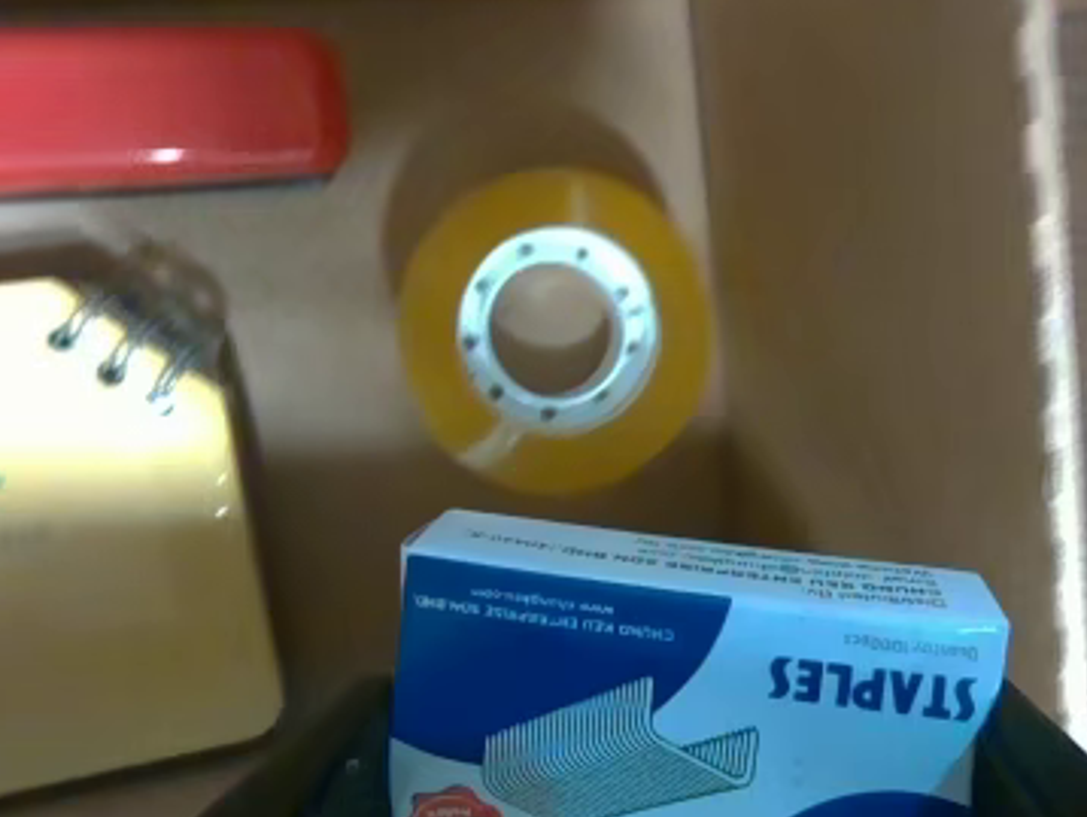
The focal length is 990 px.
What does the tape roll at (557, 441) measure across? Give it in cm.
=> 5.3 centimetres
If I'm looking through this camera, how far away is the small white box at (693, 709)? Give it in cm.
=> 8.3 centimetres
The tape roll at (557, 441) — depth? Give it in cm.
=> 17.4 centimetres
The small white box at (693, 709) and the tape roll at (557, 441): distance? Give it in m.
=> 0.095 metres
